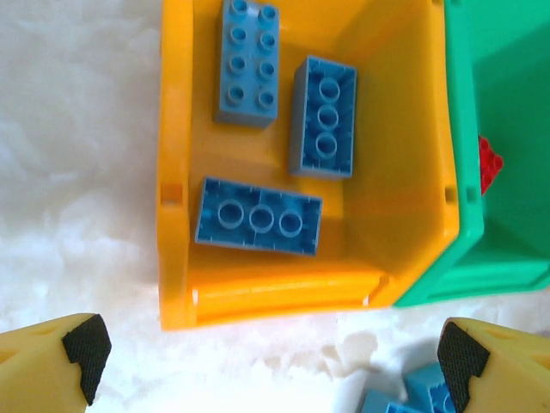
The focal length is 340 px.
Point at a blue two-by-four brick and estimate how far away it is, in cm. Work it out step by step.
Pixel: (249, 53)
Edges: (220, 62), (277, 64)
Size in pixels = sqrt((277 - 220)^2 + (64 - 62)^2) = 57 px
Actual size ≈ 3.1 cm
Depth = focal length * actual size / size in pixels = 340 * 3.1 / 57 = 18.5 cm
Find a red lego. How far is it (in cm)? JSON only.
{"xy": [491, 163], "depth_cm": 22.1}
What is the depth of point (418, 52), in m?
0.150
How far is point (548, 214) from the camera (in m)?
0.209
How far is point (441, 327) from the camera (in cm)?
23.3
